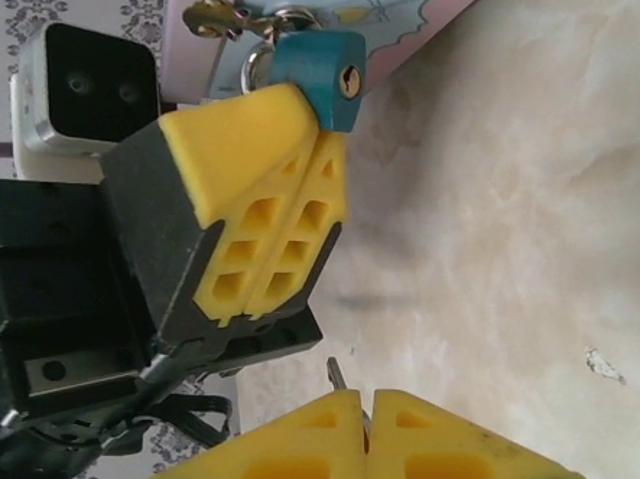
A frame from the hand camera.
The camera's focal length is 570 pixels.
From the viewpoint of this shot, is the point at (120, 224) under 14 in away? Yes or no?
Yes.

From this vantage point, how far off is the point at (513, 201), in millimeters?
About 158 mm.

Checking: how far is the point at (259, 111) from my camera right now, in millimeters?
About 142 mm.

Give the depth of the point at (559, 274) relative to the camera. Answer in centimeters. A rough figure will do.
About 14 cm.

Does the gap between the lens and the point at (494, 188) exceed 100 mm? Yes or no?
Yes.

